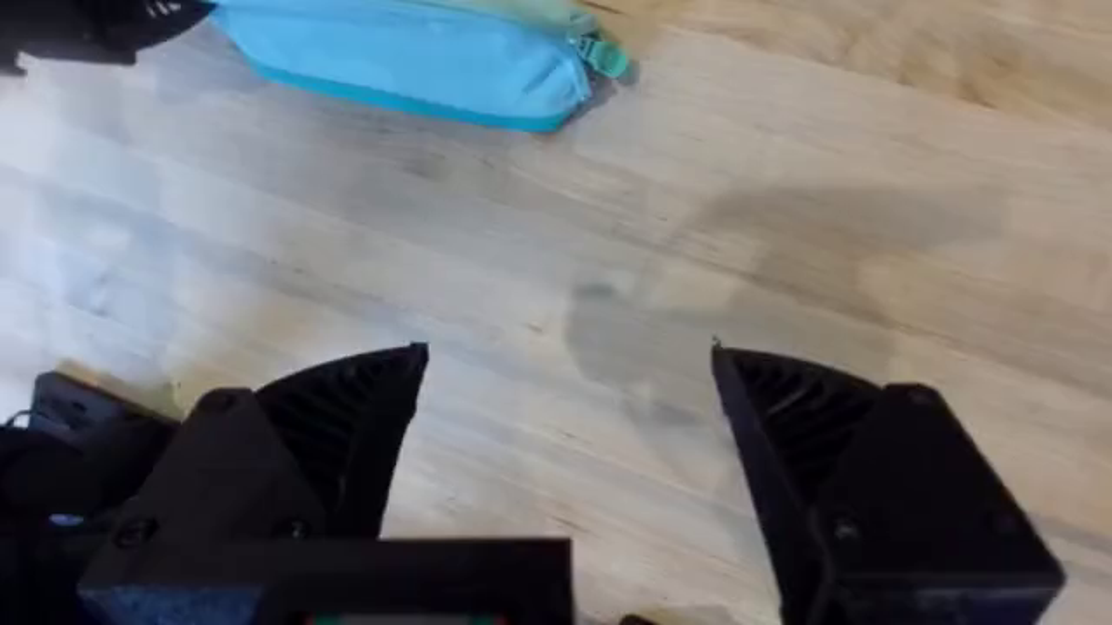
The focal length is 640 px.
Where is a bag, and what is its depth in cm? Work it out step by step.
Location: (409, 56)
Endpoints: (254, 65), (631, 65)
Span in the image = 631 - 254 = 377 px
Physical span ≈ 23.1 cm
Depth = focal length * physical span / span in the image = 640 * 23.1 / 377 = 39.2 cm
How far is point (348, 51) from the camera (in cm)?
36.8
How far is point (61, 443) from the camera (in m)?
0.43
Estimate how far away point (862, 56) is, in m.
0.37
